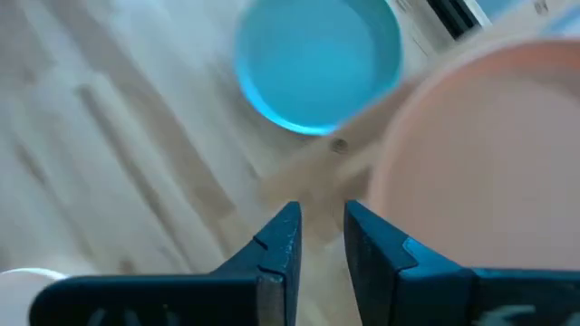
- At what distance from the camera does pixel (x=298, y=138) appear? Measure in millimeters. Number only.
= 345
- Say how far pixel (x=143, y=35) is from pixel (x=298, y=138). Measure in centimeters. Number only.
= 22.6
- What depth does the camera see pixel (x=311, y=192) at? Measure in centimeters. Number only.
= 17.6
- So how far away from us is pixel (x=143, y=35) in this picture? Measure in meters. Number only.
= 0.354
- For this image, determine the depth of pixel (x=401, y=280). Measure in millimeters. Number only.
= 60
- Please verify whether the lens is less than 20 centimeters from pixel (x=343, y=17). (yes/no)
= no
